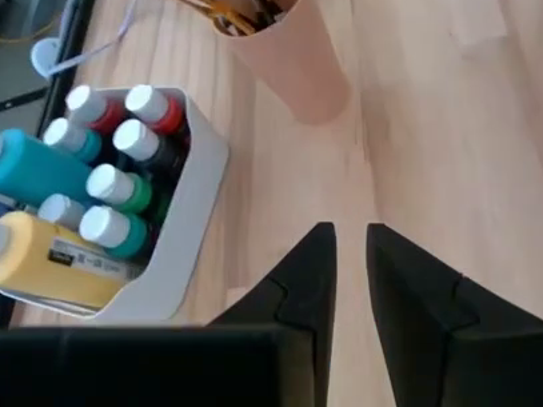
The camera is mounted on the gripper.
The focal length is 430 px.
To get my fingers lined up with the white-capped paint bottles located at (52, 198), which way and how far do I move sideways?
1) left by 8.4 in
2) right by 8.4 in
1) left by 8.4 in
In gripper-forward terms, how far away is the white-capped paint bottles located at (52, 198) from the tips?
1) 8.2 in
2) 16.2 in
1) 8.2 in
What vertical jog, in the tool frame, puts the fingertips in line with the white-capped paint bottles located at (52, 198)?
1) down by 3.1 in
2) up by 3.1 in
1) down by 3.1 in
